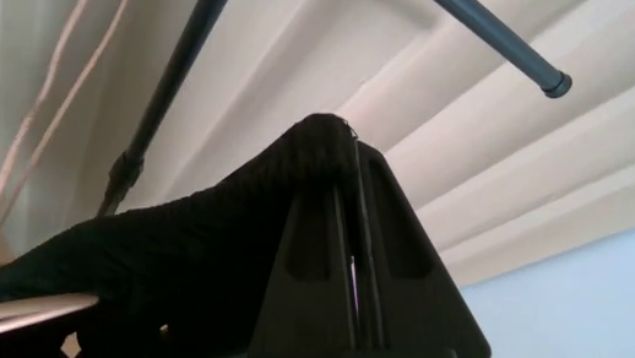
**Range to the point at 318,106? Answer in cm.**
64.4 centimetres.

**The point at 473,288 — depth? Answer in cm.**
117.9 centimetres.

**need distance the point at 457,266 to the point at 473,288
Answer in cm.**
14.1 centimetres.

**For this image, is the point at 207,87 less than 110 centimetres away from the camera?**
Yep.

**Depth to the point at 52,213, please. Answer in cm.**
101.3 centimetres.

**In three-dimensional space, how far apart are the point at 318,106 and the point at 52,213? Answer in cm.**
80.6 centimetres.

